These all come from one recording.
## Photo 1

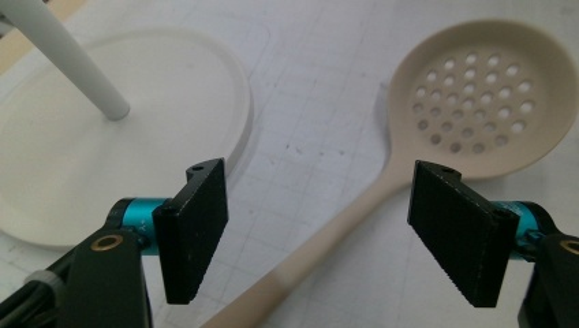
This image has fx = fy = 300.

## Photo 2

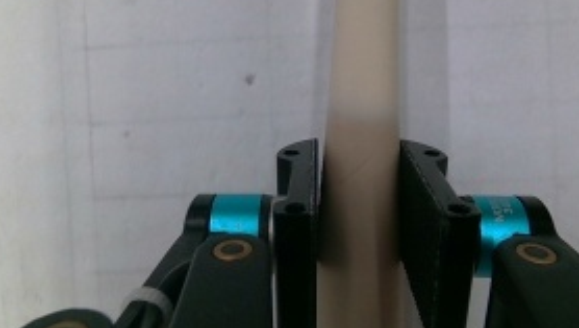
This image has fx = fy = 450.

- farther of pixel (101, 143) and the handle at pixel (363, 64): Pixel (101, 143).
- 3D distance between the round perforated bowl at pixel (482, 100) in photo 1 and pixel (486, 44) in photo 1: 4cm.
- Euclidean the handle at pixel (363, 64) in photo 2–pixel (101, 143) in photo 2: 7cm.
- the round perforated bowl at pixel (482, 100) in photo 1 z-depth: 19cm.
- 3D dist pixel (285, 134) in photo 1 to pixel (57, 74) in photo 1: 21cm.
